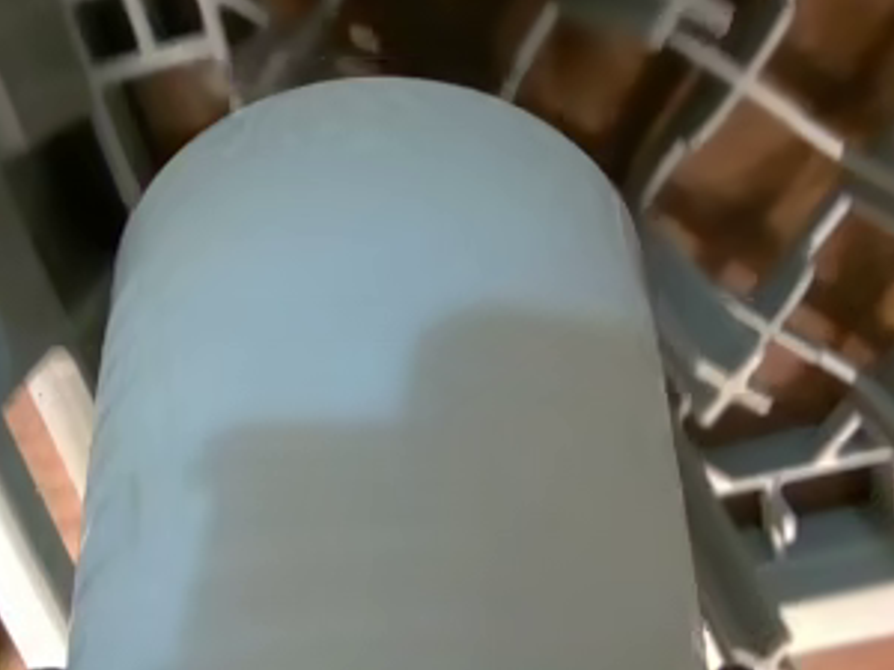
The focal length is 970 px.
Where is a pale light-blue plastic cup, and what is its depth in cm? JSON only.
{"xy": [376, 436], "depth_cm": 8.1}
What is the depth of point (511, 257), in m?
0.092
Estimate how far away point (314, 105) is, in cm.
10.1
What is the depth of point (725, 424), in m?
0.237
